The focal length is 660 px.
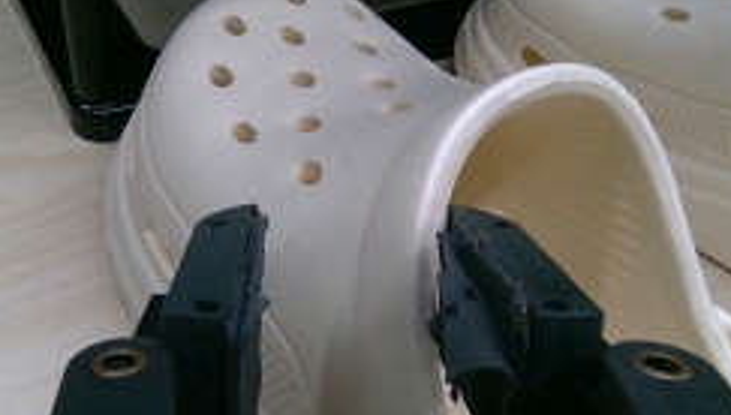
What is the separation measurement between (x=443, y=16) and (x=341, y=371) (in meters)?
0.242

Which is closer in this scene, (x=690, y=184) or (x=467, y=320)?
(x=467, y=320)

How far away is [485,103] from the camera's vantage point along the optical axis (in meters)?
0.114

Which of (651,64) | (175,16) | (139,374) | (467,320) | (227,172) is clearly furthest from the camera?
(175,16)

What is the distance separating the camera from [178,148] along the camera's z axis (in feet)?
0.541

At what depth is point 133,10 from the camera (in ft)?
0.978

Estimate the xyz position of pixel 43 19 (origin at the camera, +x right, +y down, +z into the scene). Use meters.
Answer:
(-0.134, -0.078, 0.260)

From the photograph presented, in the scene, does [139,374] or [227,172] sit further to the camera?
[227,172]

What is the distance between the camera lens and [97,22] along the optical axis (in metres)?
0.209

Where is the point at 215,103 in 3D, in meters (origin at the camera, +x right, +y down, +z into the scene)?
(-0.039, -0.027, 0.167)

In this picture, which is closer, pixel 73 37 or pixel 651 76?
pixel 73 37

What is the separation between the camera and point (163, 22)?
29.6 cm

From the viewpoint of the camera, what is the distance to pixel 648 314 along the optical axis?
0.553ft

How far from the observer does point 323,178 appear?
0.136 m

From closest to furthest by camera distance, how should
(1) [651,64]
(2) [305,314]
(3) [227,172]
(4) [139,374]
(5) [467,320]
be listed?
(4) [139,374]
(5) [467,320]
(2) [305,314]
(3) [227,172]
(1) [651,64]

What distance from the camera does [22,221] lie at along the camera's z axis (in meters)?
0.204

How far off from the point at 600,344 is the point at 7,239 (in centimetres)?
18.7

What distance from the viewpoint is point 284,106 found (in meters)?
0.166

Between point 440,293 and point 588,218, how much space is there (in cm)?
9.2

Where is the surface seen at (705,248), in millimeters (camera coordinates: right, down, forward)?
(122, 15, 248)

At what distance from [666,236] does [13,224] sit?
0.189m

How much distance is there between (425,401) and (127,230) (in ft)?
0.385

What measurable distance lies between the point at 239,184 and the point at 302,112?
0.084 feet
